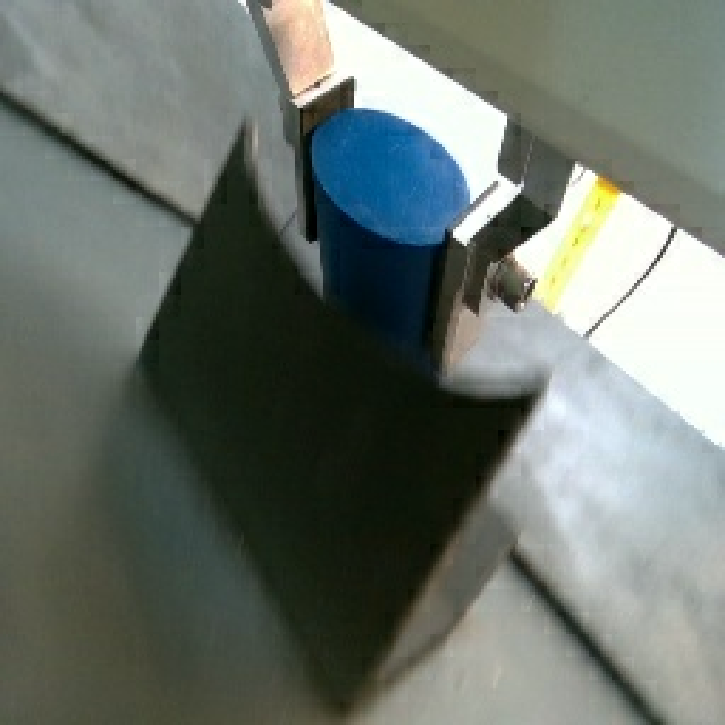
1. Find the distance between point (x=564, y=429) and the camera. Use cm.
35.5 centimeters
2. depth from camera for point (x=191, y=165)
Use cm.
38.5 centimeters
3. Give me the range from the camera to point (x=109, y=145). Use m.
0.321 meters
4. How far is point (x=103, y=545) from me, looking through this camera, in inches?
3.7 inches
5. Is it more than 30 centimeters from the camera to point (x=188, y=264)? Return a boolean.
false
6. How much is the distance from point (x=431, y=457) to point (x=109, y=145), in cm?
32.4 centimeters
